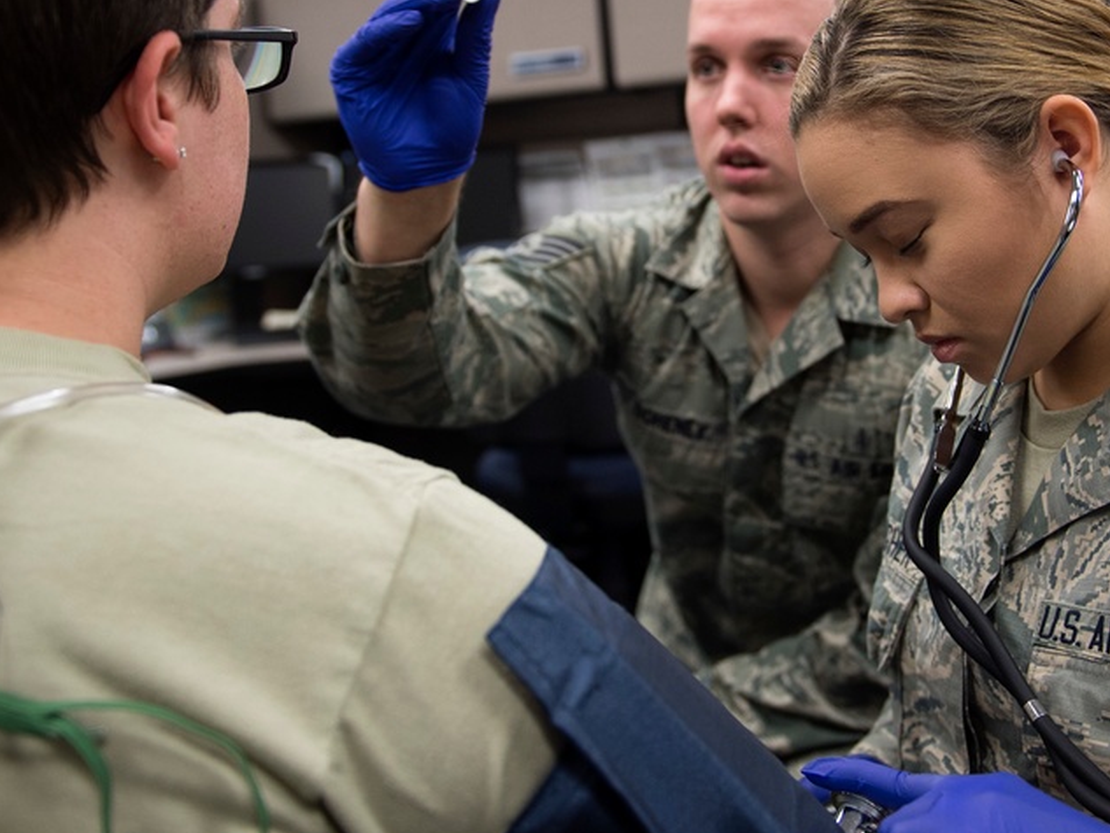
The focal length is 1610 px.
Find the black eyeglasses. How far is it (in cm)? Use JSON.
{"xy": [253, 53], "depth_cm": 97.7}
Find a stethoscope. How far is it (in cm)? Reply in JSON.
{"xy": [963, 600], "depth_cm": 100.9}
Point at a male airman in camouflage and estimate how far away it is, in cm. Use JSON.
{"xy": [667, 332], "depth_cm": 152.6}
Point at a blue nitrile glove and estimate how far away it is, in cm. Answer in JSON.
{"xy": [418, 78], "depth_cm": 134.2}
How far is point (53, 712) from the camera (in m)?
0.734
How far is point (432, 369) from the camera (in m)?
1.390
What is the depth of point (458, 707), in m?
0.788
